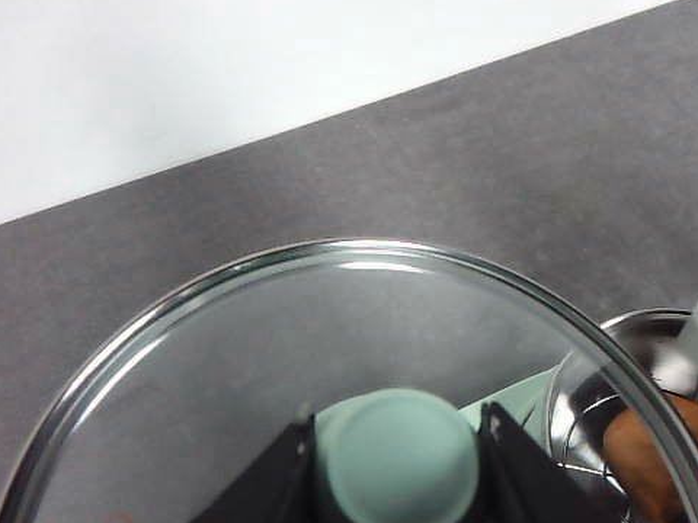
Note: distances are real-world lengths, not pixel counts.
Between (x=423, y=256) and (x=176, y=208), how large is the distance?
417mm

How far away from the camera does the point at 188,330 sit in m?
0.167

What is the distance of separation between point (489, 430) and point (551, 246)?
464mm

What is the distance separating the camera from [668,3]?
0.725 m

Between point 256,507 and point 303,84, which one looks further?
point 303,84

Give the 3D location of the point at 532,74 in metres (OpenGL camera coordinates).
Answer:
(0.186, 0.189, -0.659)

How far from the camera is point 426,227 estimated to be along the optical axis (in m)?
0.556

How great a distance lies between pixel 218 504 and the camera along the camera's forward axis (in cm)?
8.9

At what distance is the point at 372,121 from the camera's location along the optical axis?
0.623 metres

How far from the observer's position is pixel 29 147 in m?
0.509

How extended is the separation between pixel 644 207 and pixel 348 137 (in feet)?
0.897

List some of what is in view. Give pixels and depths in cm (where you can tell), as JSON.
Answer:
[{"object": "lid", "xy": [213, 403], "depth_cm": 16.3}, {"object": "potato", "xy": [637, 458]}]

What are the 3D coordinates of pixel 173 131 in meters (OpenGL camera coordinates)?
(-0.143, 0.107, -0.558)

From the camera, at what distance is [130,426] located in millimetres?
156

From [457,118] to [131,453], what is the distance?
52.9 centimetres

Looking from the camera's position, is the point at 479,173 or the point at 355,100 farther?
the point at 355,100

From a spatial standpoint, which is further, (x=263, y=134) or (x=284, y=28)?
(x=263, y=134)

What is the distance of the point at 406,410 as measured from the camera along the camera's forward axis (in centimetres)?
11.2
